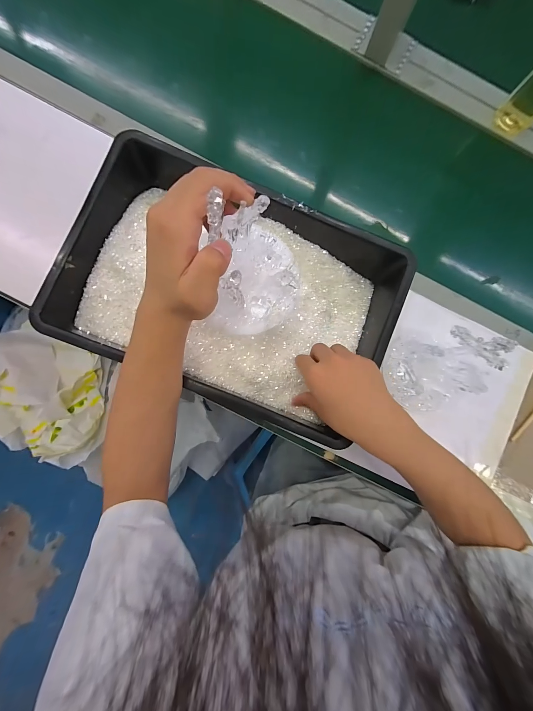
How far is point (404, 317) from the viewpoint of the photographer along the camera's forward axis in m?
0.432

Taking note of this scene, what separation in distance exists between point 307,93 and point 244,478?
1142mm

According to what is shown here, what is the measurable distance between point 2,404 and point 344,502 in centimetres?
79.8

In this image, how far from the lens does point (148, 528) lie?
0.292 meters

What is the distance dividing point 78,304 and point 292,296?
0.948 ft

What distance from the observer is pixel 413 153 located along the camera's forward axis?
670 millimetres

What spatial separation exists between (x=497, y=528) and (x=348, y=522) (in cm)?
21.3

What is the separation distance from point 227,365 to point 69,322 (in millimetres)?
218

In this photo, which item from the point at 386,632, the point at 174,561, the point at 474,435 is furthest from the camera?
the point at 474,435

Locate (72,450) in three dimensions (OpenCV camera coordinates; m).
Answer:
(-0.410, 0.200, 0.566)

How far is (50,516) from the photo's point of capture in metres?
1.437

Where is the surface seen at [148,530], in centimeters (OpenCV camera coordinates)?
(-12.8, 19.0, 29.1)

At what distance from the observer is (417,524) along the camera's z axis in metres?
0.508

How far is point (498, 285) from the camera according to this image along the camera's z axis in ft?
3.368

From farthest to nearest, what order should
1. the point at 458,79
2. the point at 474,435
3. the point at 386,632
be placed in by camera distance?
the point at 458,79 > the point at 474,435 > the point at 386,632

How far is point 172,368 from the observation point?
0.274 meters

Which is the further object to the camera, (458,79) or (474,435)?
(458,79)

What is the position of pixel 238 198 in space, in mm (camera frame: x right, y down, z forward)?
(-22, -126, 216)

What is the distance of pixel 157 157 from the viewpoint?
0.372 meters

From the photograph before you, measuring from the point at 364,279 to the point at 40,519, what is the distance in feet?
6.285

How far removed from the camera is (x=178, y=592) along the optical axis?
11.26 inches

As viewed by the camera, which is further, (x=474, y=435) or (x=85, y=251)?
(x=474, y=435)
